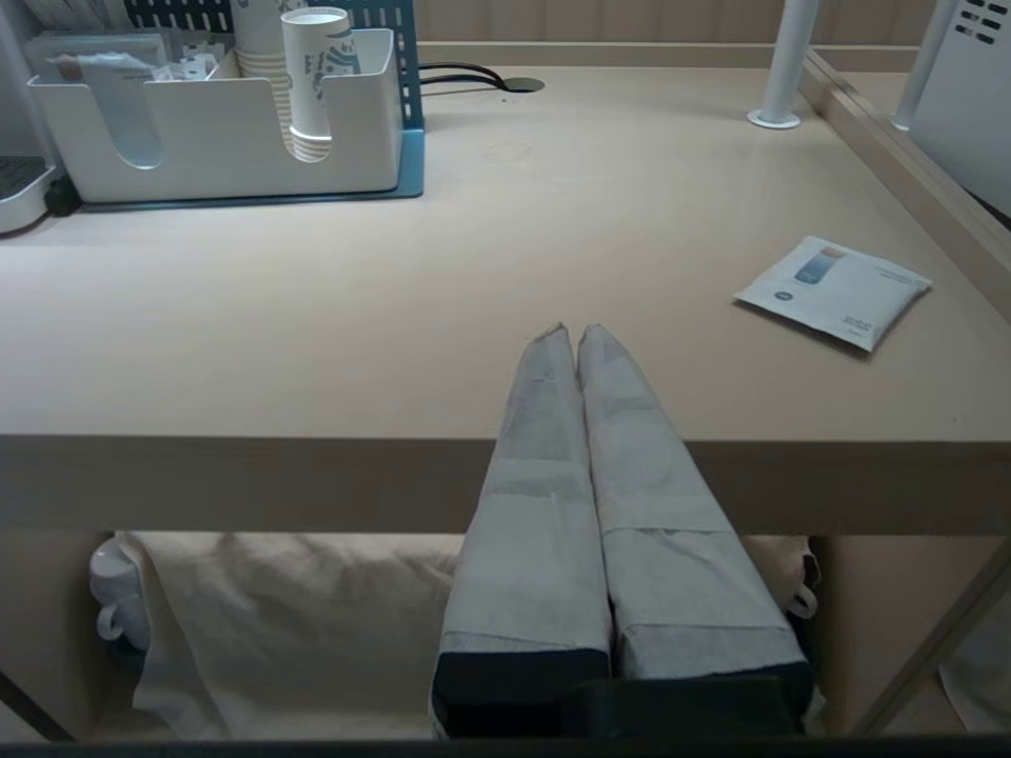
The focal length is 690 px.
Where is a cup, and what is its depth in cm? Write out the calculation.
Pixel: (320, 61)
Opposite edges: (290, 76), (360, 68)
Apparent span = √((360 - 290)² + (76 - 68)²) = 70 px
Actual span ≈ 5.5 cm
Depth = focal length × actual span / apparent span = 690 × 5.5 / 70 = 54.2 cm
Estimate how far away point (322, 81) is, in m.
0.538
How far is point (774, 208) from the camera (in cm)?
59.1
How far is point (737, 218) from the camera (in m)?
0.578
